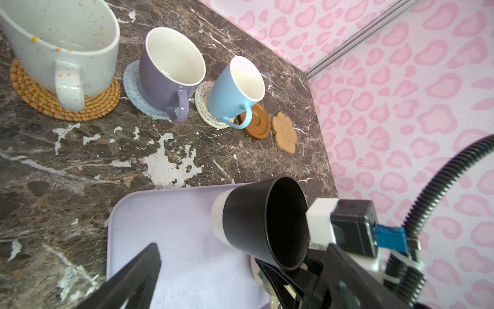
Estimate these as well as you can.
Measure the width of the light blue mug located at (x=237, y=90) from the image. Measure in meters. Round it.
Roughly 0.08 m
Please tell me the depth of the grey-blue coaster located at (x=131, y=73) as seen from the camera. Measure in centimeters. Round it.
Roughly 29 cm
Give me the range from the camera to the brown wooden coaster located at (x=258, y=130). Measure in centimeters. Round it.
Roughly 45 cm
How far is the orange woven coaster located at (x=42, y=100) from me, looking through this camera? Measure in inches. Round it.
Roughly 8 in
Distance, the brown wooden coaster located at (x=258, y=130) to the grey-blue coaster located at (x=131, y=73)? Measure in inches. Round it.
Roughly 11 in
